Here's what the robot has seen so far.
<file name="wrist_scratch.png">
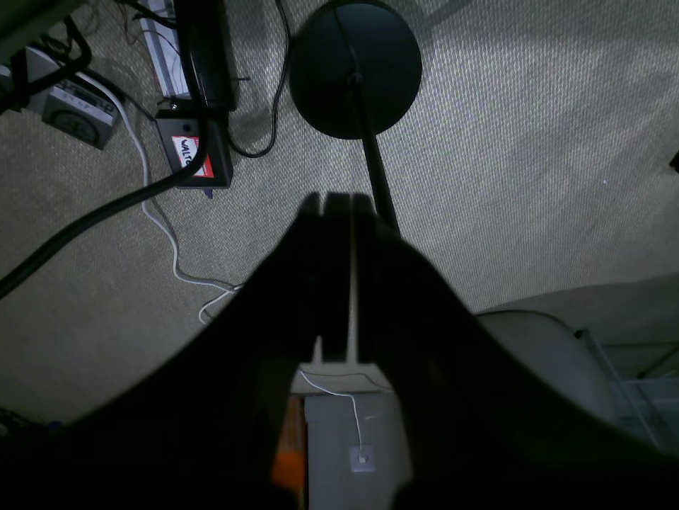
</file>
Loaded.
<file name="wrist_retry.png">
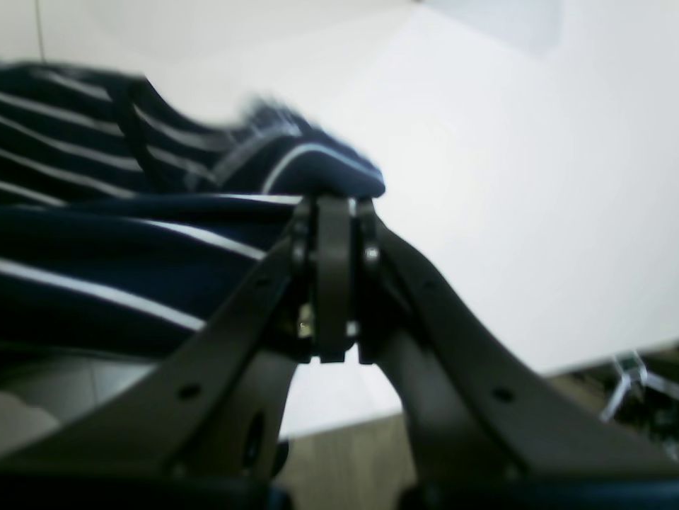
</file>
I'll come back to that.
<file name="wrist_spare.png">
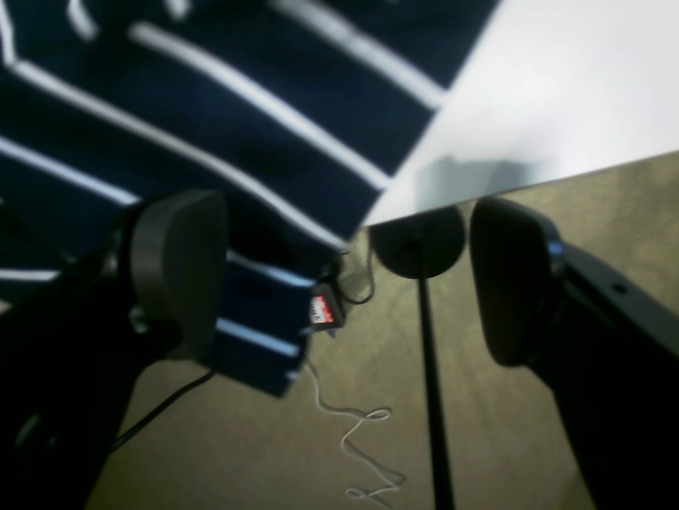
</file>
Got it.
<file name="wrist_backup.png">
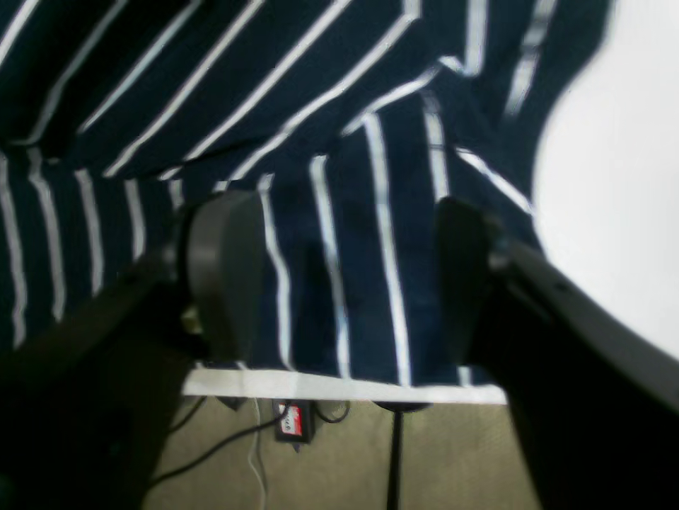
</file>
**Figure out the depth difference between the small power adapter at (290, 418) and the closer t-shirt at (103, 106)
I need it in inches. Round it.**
27

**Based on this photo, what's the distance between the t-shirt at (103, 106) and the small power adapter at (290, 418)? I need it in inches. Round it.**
33

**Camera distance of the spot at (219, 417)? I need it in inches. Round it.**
41

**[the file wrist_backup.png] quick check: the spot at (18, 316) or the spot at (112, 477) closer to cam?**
spot at (112, 477)

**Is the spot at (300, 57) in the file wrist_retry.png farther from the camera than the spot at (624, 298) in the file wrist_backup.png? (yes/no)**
yes

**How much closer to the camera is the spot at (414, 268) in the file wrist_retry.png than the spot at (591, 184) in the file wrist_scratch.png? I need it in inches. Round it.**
14

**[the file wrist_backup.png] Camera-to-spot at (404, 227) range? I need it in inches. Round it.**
7

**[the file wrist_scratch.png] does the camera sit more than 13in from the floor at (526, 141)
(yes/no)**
yes

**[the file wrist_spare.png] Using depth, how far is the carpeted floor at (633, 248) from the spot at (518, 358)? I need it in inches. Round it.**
36

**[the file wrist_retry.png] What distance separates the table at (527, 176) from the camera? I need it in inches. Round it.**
16

